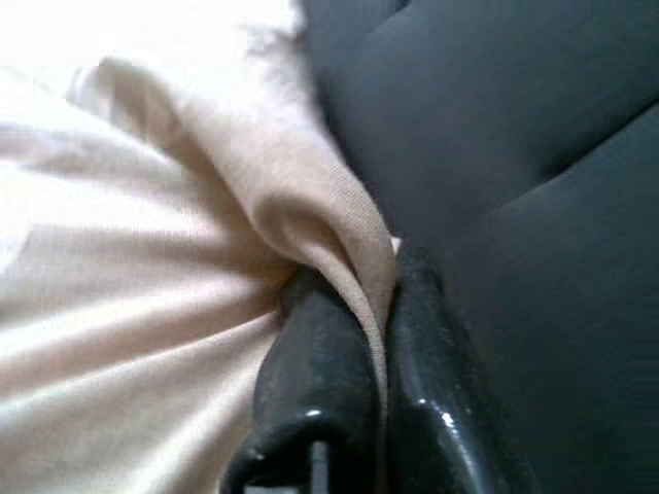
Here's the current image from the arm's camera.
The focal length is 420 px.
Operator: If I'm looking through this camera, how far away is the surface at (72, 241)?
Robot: about 9.3 cm
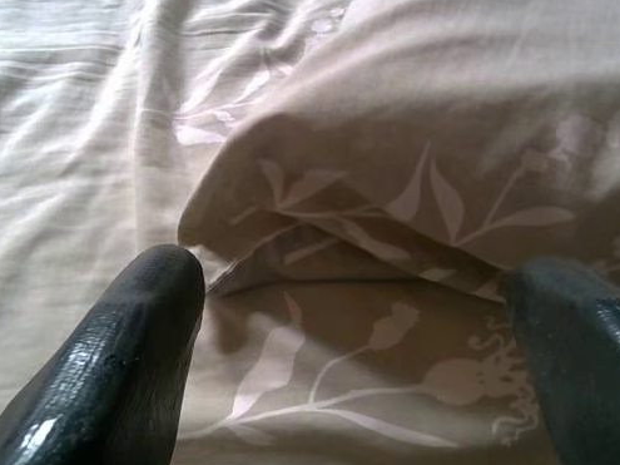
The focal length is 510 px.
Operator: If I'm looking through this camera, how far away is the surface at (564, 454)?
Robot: about 7.9 cm
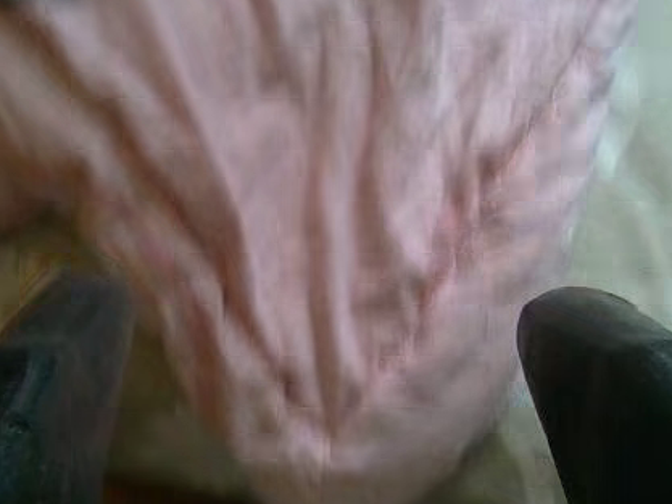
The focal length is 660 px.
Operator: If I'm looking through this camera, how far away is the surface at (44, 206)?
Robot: about 28.0 cm
